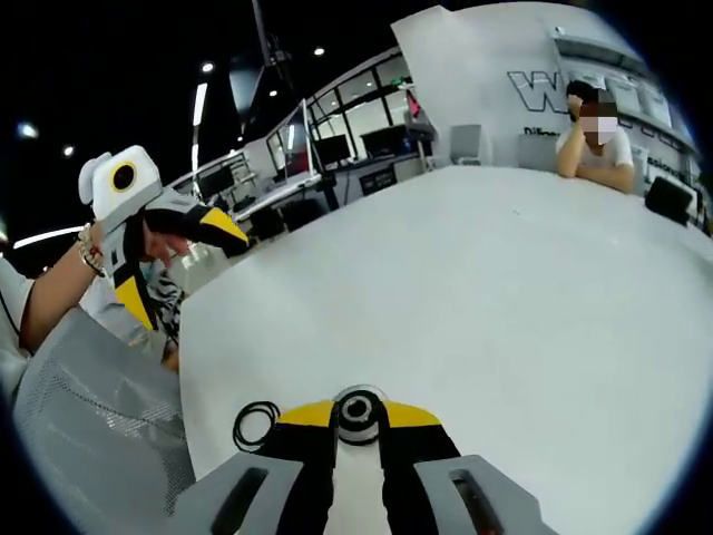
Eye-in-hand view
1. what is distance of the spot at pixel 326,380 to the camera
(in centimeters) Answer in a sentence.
The distance from the camera to the spot at pixel 326,380 is 18.3 centimeters.
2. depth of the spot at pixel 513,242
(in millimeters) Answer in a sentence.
The spot at pixel 513,242 lies at roughly 273 millimeters from the camera.
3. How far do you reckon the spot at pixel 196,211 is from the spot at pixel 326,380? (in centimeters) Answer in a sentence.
The distance from the spot at pixel 196,211 to the spot at pixel 326,380 is 18.0 centimeters.
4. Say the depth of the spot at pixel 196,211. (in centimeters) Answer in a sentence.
Seen from the camera, the spot at pixel 196,211 lies at a depth of 15.7 centimeters.
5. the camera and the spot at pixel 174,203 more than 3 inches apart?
yes
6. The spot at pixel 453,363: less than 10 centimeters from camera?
no
